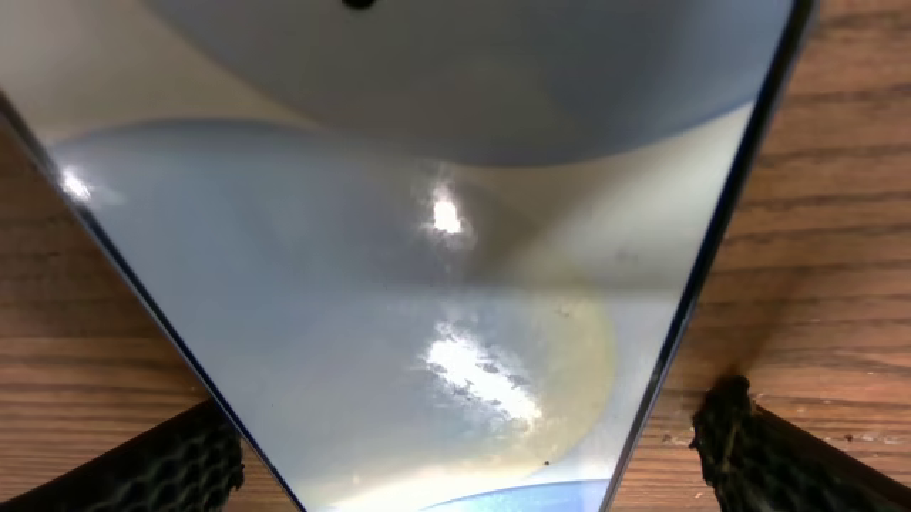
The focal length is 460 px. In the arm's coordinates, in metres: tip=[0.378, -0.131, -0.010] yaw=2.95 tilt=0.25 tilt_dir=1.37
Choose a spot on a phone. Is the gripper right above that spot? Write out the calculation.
Phone: at (400, 191)
Spot straight below the gripper: (452, 420)
Offset right in the image ≈ -0.006 m
Offset up in the image ≈ 0.062 m
Image right, in the arm's axes = (cos(yaw), sin(yaw)) = (cos(2.95), sin(2.95)) = (-0.982, 0.190)
Image up, in the arm's axes = (-sin(yaw), cos(yaw)) = (-0.190, -0.982)
Move = offset right × image right + offset up × image up = -0.006 × (-0.982, 0.190) + 0.062 × (-0.190, -0.982) = (-0.006, -0.062) m
Goal = tip + move = (0.378, -0.131) + (-0.006, -0.062) = (0.372, -0.193) m
Length of the move = √((-0.006)² + (-0.062)²) = 0.062 m
Lined up (within 0.02 m)? 0.062 ≥ 0.02, so no
